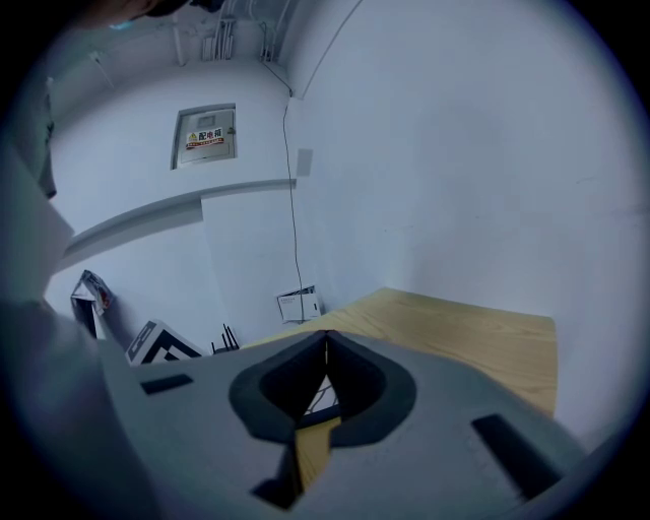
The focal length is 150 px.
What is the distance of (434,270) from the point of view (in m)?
0.430

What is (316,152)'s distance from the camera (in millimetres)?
855

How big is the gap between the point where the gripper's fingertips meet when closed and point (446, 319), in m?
0.397

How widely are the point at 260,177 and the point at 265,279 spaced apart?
26.53 inches

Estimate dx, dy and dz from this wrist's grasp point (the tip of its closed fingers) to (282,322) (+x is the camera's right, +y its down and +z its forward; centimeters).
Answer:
(-30.4, 41.3, 91.1)

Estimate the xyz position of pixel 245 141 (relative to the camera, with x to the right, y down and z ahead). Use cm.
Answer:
(-55.8, -78.9, 83.2)

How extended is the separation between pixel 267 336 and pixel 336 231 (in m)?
0.860

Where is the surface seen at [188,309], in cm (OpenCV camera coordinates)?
(-95.1, 36.1, 81.3)

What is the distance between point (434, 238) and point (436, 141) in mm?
281

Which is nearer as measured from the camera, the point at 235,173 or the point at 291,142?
the point at 235,173

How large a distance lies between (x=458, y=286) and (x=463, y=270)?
0.054 m

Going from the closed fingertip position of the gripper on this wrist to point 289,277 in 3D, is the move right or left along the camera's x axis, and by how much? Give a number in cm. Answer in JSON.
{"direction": "left", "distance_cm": 24.7}

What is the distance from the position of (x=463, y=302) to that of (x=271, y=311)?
1033 mm

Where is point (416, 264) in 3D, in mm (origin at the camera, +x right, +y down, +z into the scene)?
(309, 27, 483)

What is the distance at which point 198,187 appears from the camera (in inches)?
28.75

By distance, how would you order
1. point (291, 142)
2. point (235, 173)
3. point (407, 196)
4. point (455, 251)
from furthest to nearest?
point (291, 142), point (235, 173), point (407, 196), point (455, 251)

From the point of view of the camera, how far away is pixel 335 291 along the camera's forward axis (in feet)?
3.476

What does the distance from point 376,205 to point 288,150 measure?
31.61 inches

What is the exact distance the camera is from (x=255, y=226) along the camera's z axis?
0.935m

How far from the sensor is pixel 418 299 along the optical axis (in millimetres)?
465

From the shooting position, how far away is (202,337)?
84.3 centimetres

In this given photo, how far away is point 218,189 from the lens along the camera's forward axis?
0.804 m

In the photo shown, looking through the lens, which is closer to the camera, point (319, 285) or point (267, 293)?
point (267, 293)

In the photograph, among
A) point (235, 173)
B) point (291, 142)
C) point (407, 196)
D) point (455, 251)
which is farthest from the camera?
point (291, 142)

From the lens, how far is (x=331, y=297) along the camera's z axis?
1.075 meters

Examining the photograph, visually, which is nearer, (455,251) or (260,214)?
(455,251)

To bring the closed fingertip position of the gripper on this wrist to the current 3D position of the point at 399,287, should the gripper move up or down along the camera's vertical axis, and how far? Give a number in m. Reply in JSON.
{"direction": "down", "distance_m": 0.071}
